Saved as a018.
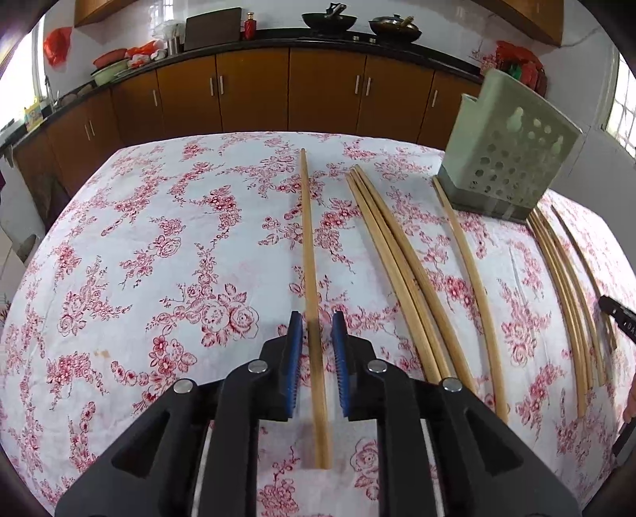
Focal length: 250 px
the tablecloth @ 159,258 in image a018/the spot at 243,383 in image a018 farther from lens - The tablecloth @ 159,258 in image a018
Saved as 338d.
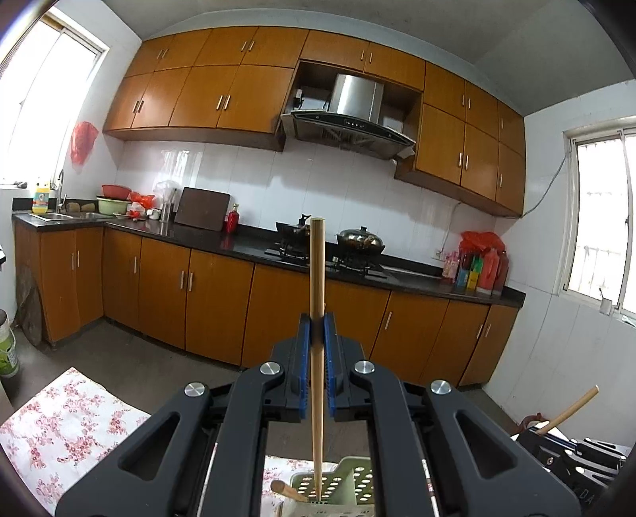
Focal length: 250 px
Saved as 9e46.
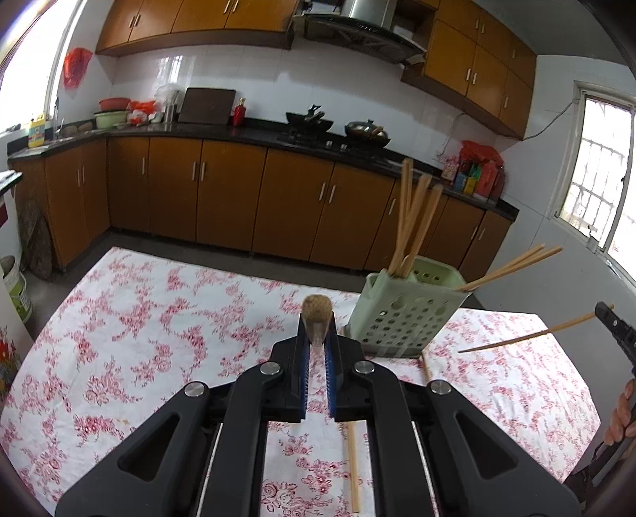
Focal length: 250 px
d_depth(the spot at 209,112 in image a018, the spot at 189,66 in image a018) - 9.3 inches
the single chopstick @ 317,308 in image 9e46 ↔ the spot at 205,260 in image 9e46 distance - 58.2 inches
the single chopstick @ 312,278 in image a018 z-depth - 5.8 inches
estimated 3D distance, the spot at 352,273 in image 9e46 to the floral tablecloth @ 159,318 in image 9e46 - 58.6 inches
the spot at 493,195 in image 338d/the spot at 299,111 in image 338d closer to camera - The spot at 299,111 in image 338d
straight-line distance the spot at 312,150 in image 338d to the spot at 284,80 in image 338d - 22.8 inches
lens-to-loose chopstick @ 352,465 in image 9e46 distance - 7.2 inches
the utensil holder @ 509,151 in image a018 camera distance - 5.9 inches
